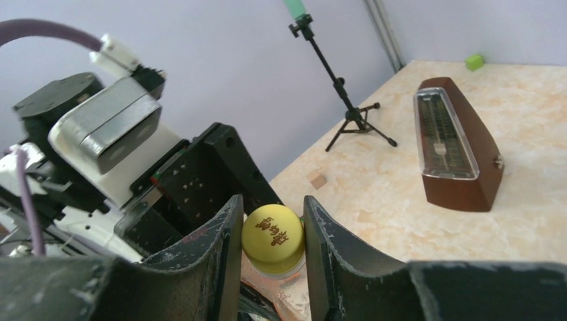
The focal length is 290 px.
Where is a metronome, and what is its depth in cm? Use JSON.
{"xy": [461, 163], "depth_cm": 40.1}
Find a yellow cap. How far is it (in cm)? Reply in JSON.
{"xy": [272, 229], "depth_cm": 12.7}
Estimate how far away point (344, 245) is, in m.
0.085
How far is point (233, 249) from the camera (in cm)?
10.3
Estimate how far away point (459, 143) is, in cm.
38.4
